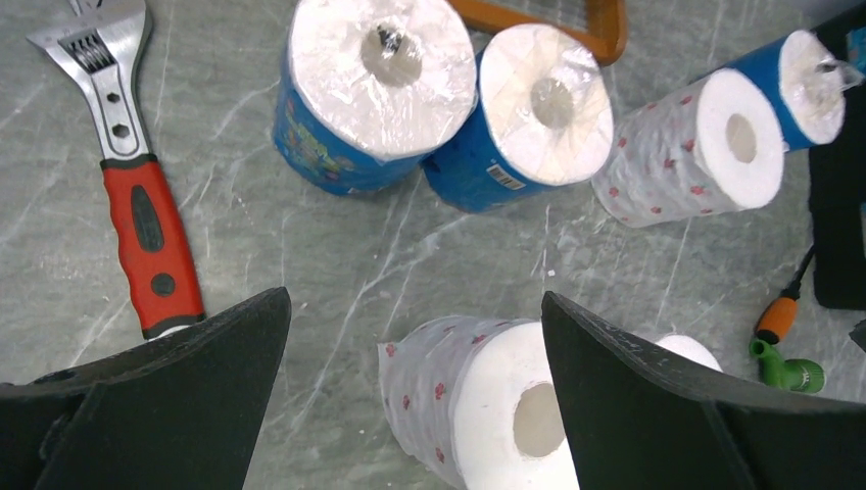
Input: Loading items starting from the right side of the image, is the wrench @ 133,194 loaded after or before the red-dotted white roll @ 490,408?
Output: after
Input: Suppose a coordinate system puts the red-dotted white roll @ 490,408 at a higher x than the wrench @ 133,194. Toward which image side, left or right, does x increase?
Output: right
